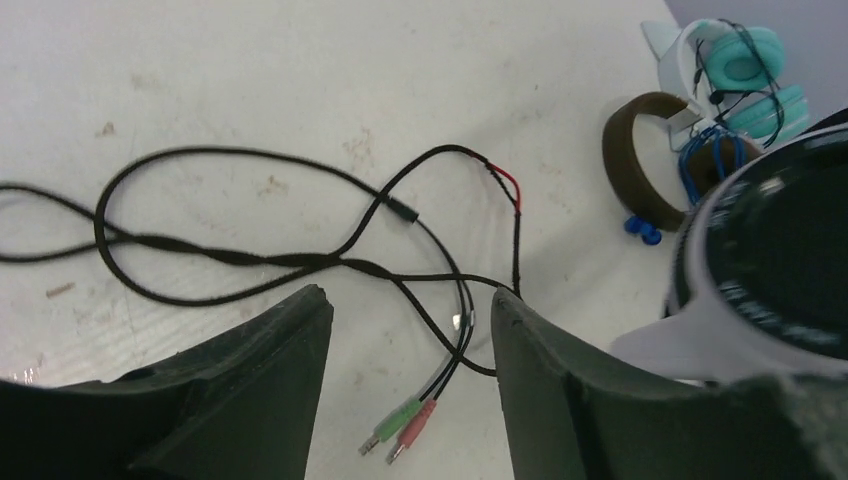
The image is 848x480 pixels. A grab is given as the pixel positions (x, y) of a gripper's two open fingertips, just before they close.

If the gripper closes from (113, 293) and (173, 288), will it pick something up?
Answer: No

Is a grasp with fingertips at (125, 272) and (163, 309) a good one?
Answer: No

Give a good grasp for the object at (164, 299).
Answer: [[127, 313], [159, 269]]

